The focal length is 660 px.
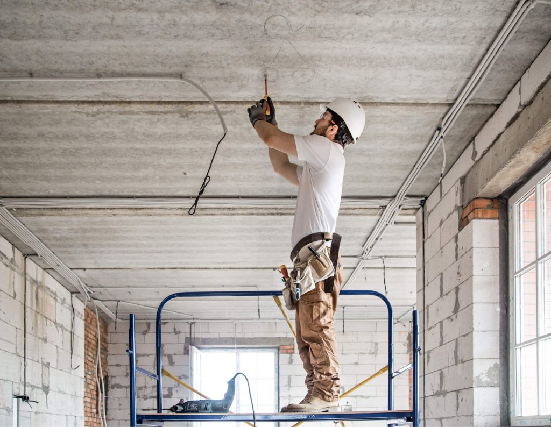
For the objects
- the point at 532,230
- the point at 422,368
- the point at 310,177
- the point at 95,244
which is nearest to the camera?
the point at 310,177

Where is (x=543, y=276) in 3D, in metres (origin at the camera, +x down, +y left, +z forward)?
(0.38, -1.62, 3.96)

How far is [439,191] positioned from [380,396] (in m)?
7.38

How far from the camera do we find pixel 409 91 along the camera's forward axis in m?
4.14

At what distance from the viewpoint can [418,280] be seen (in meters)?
6.05

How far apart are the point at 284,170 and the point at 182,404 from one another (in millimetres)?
1433

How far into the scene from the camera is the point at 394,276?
883 cm

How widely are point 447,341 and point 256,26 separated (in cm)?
293

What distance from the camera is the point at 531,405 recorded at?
4.08 m

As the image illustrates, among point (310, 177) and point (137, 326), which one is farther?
point (137, 326)

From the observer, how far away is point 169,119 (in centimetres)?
451

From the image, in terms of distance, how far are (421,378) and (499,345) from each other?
5.00ft

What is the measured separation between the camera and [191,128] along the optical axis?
184 inches

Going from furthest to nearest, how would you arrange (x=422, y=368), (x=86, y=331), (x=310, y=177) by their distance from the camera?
(x=86, y=331), (x=422, y=368), (x=310, y=177)

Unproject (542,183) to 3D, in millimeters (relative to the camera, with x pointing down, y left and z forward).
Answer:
(-186, -1662, 4078)

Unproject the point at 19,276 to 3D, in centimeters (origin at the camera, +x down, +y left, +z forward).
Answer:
(70, 282, 723)

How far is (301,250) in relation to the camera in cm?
334

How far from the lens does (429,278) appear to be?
225 inches

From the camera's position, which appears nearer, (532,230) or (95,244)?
(532,230)

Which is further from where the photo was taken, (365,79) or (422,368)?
(422,368)

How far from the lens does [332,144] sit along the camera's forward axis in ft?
11.2

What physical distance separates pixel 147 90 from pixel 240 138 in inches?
36.0

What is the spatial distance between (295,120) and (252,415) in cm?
203
